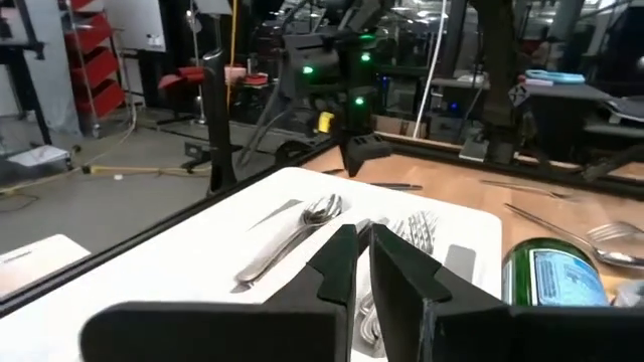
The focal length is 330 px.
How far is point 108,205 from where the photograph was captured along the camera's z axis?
2277mm

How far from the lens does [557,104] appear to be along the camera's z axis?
90.9 centimetres

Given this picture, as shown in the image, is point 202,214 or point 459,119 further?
point 459,119

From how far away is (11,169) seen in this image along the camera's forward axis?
2683 mm

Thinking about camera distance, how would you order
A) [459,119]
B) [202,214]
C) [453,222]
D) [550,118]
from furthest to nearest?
[459,119] → [550,118] → [453,222] → [202,214]

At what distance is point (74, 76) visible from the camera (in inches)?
138.47

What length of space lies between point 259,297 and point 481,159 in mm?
606

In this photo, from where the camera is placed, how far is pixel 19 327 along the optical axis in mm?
223

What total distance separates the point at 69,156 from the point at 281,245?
3.40 metres

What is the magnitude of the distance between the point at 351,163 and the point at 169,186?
2.49 metres

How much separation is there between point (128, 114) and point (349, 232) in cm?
493.8

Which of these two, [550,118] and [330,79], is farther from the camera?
[550,118]

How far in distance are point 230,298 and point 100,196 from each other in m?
2.63

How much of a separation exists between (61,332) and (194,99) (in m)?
4.61

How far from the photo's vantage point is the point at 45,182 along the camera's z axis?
8.530 ft

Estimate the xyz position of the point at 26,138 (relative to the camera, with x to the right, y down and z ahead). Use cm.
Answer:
(-297.8, -45.9, 322.2)

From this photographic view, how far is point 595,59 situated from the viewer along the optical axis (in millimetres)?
3122

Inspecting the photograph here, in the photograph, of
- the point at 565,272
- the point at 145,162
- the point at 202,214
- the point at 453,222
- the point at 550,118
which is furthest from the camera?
the point at 145,162

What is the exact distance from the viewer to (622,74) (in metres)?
3.04

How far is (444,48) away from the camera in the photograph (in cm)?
104.0

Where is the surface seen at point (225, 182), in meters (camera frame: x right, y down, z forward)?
(-0.771, -0.013, 2.540)

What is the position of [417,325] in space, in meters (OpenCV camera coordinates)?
(0.017, 0.026, 0.060)

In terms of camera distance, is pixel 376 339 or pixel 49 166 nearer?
pixel 376 339
